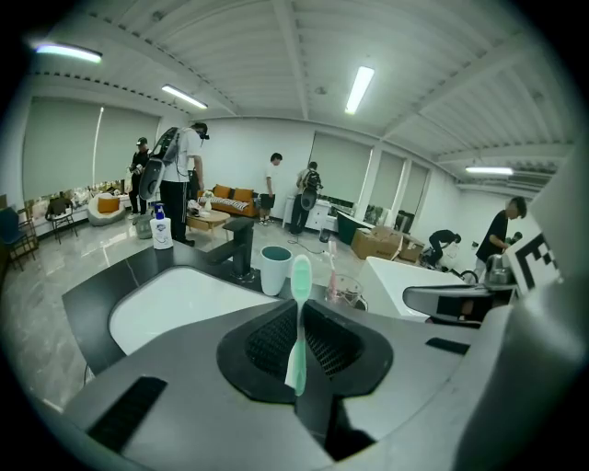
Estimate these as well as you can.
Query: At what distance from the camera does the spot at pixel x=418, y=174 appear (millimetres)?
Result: I'd say 3034 mm.
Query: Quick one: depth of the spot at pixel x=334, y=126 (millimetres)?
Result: Around 2843 mm.
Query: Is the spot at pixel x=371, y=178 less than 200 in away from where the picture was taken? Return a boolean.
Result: true
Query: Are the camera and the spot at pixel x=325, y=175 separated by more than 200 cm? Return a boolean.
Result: true
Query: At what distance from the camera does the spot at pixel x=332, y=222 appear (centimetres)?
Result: Roughly 353 cm from the viewpoint.
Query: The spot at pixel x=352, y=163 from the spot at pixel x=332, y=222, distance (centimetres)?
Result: I get 166 cm.
